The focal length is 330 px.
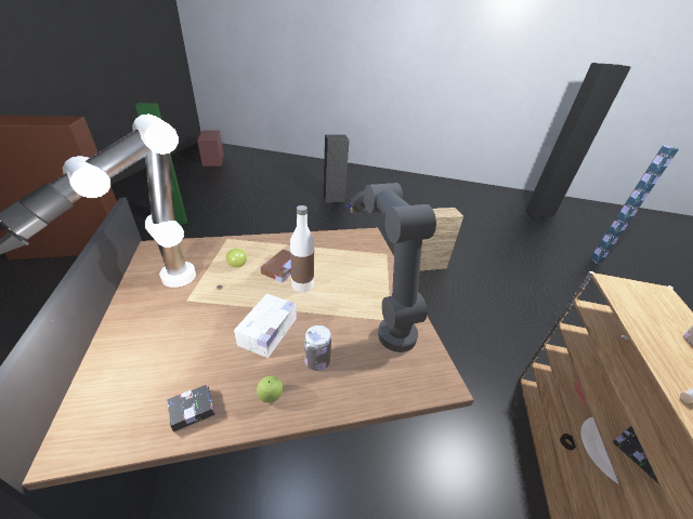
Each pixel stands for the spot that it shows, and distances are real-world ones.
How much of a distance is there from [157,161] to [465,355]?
67.29 inches

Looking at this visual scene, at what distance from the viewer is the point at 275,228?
108.08 inches

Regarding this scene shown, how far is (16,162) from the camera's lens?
186.7 cm

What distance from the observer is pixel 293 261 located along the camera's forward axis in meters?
1.04

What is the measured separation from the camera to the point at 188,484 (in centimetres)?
124.8

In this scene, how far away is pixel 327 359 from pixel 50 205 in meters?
0.76

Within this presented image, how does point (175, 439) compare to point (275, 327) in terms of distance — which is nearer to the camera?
point (175, 439)

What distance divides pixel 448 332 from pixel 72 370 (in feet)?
5.70

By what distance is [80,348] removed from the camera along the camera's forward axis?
84.0 centimetres

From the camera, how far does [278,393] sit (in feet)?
2.52

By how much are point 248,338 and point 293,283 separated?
27.3cm

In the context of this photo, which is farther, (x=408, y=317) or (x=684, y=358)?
(x=684, y=358)

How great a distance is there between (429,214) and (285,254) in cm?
61.5

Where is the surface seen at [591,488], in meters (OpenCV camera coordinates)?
(0.799, 0.746, 1.066)

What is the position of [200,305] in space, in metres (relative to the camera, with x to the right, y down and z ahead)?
(-0.457, 0.144, 1.026)

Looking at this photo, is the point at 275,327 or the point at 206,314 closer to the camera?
the point at 275,327

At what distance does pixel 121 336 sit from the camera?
2.989ft

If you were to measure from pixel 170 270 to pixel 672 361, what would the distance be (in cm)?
155.4

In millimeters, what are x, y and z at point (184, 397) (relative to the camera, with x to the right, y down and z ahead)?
(-374, 319, 756)

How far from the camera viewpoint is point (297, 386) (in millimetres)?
828

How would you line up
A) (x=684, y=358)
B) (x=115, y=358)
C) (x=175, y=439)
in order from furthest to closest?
1. (x=684, y=358)
2. (x=115, y=358)
3. (x=175, y=439)

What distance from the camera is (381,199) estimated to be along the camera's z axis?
3.098ft

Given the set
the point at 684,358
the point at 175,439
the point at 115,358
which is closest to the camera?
the point at 175,439
